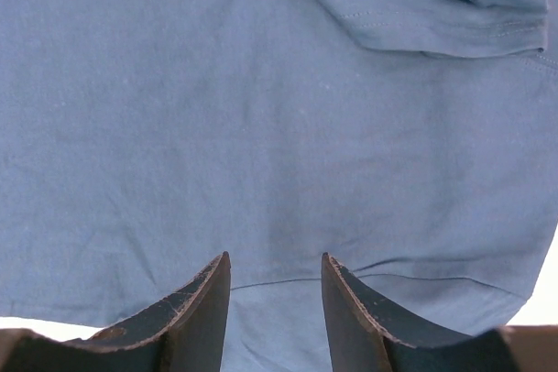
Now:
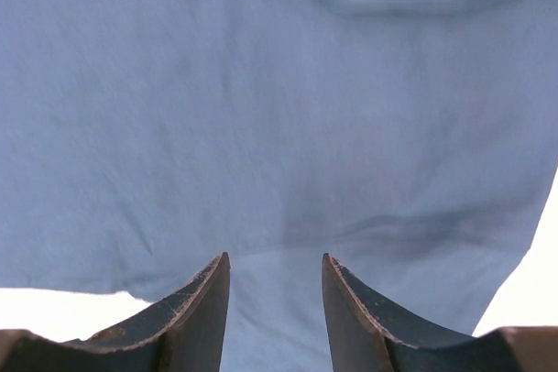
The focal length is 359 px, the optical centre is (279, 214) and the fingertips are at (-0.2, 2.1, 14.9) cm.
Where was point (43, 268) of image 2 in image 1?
[30, 291]
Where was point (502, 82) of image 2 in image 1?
[515, 131]
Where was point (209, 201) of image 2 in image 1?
[220, 230]
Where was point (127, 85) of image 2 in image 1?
[139, 101]
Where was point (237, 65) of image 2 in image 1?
[259, 91]
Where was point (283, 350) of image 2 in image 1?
out of view
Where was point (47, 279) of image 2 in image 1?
[33, 304]
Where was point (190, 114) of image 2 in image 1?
[205, 138]
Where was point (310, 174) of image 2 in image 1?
[326, 209]
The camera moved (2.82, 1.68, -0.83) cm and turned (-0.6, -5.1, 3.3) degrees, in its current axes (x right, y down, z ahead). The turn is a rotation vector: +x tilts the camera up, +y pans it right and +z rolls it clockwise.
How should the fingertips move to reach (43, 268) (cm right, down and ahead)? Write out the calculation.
In image 1: (30, 291)
Lens distortion: small
Corrected for the turn = (30, 291) rotated by (0.6, 5.1, -3.3) degrees = (80, 296)
Disparity in x = 80 - 43 = 37 px
Pixels from centre = 80 - 279 = -199 px
Depth = (focal length * move right - pixels from centre * move ahead) / disparity = (359 * 2.82 - (-199) * (-0.83)) / 37 = (1012.38 - 165.17) / 37 = 847.21 / 37 = 22.9 cm
Right of the camera ~ -15.3 cm
Down from the camera ~ 3.5 cm
Offset = (right, down, depth) - fingertips = (-15.3, 3.5, 22.9) - (-0.2, 2.1, 14.9) = (-15.1, 1.4, 8.0) cm
If I closed now, would that point be between the fingertips? no
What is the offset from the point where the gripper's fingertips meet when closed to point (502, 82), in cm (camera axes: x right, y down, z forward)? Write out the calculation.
In image 1: (515, 131)
Lens distortion: small
Corrected for the turn = (515, 131) rotated by (0.6, 5.1, -3.3) degrees = (559, 106)
Disparity in x = 559 - 502 = 57 px
Pixels from centre = 559 - 279 = 280 px
Depth = (focal length * move right - pixels from centre * move ahead) / disparity = (359 * 2.82 - 280 * (-0.83)) / 57 = (1012.38 - (-232.4)) / 57 = 1244.78 / 57 = 21.8 cm
Right of the camera ~ 13.7 cm
Down from the camera ~ -8.1 cm
Offset = (right, down, depth) - fingertips = (13.7, -8.1, 21.8) - (-0.2, 2.1, 14.9) = (13.9, -10.2, 6.9) cm
If I closed now, would that point be between the fingertips? no
